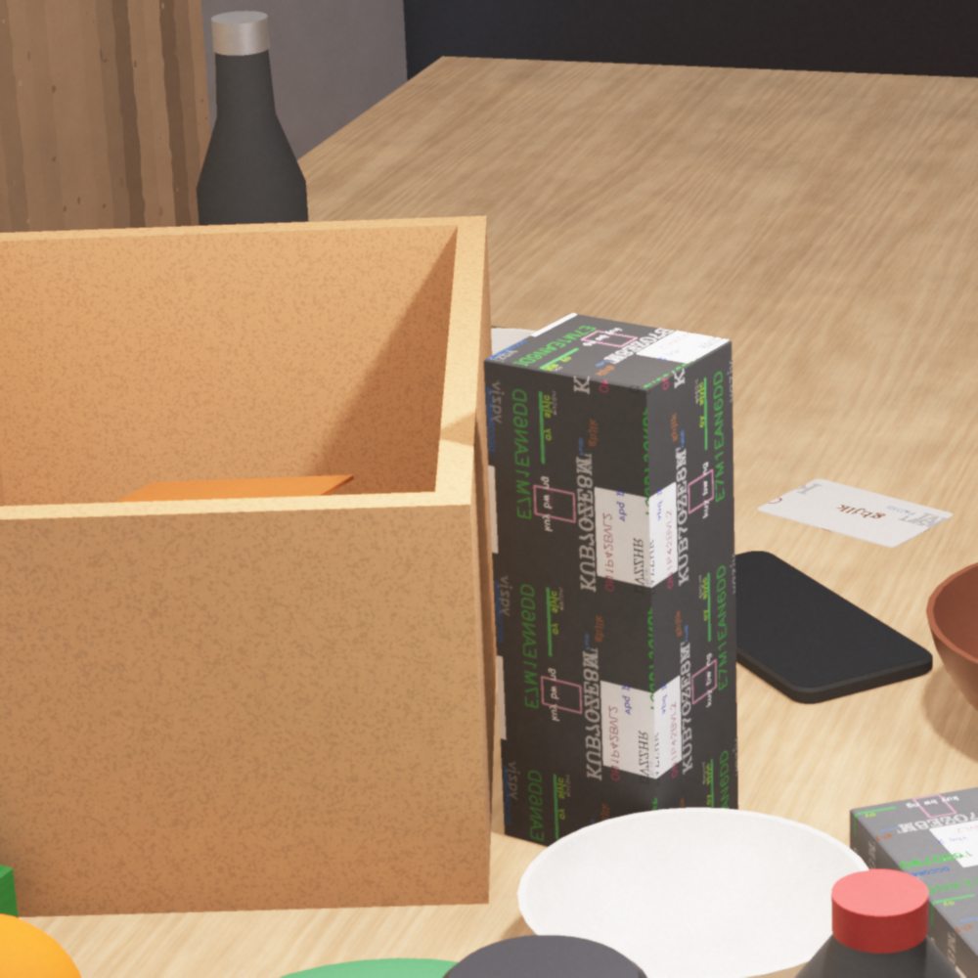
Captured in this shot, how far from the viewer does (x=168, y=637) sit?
1223 mm

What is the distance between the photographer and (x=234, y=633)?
122.2cm

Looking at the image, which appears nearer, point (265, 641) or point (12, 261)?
point (265, 641)

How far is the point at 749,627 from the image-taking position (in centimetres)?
148.2

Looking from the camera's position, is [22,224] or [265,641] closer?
[265,641]

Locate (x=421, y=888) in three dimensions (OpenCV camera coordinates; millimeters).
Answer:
(-27, 158, 1261)

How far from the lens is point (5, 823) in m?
1.253

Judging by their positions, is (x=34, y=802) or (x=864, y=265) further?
(x=864, y=265)

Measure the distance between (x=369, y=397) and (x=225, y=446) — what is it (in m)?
0.076

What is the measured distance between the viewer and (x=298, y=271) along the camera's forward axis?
61.11 inches

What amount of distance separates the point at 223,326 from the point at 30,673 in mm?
369

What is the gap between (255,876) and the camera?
1260 mm

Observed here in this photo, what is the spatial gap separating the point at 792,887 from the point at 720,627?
0.111 metres

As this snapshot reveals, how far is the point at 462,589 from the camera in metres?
1.214

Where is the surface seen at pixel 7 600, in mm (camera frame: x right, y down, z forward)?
(-184, 43, 1218)

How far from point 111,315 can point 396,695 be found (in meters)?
0.399

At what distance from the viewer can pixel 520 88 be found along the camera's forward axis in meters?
2.472
